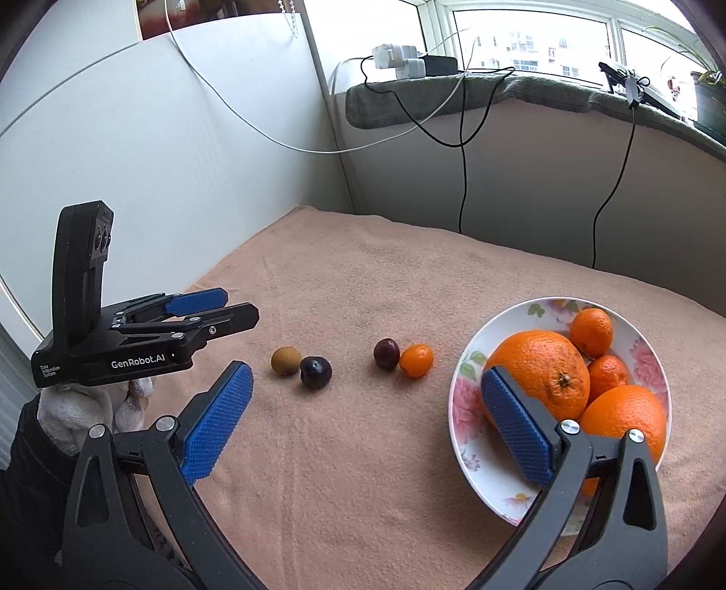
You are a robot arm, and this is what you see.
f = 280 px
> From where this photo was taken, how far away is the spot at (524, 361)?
0.130m
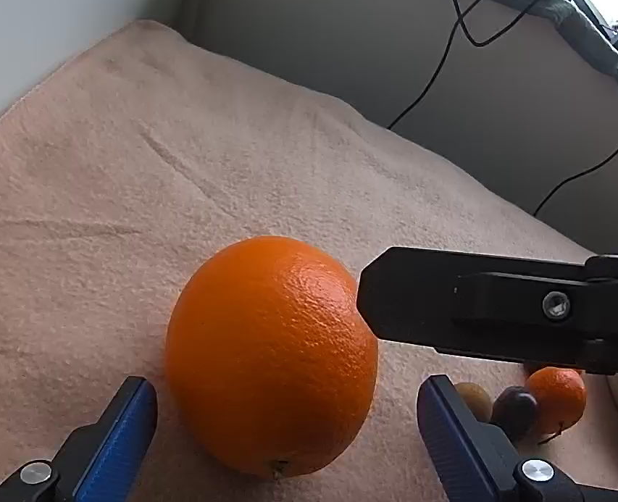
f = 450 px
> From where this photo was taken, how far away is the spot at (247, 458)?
0.105m
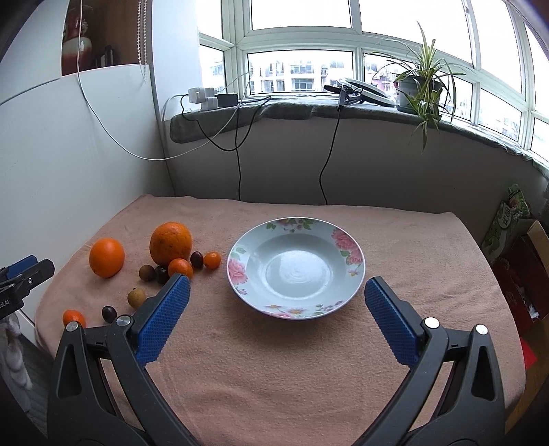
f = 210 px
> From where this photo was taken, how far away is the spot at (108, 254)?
0.264m
